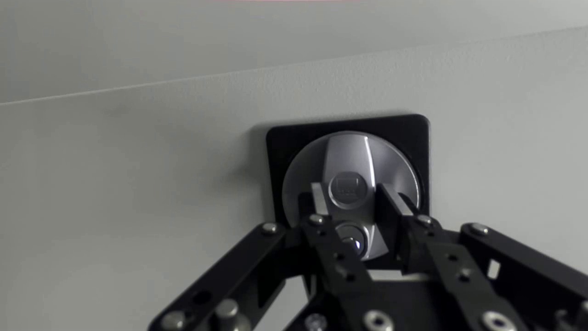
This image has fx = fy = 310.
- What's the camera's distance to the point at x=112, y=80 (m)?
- About 0.510 metres
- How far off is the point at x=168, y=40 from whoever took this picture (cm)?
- About 50.1 centimetres
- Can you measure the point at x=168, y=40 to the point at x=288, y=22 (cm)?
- About 19.6 centimetres
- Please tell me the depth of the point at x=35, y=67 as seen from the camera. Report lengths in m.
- About 0.557 metres
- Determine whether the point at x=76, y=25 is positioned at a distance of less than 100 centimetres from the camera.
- Yes
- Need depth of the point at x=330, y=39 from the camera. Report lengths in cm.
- About 43.9 centimetres
